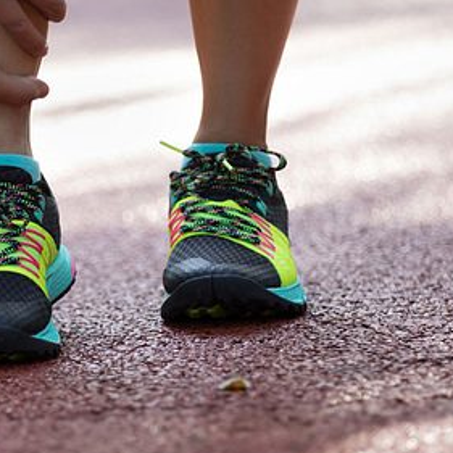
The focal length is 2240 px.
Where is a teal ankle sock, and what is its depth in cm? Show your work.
Location: (221, 147)
Edge pixels: (189, 149), (273, 158)
Size in the image = √((273 − 189)² + (158 − 149)²) = 84 px
Physical size ≈ 6.4 cm
Distance = focal length × physical size / size in the image = 2240 × 6.4 / 84 = 170.7 cm
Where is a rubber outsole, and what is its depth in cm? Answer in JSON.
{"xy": [2, 336], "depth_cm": 155.1}
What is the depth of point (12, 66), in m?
1.63
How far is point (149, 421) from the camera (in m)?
1.43
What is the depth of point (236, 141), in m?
1.68
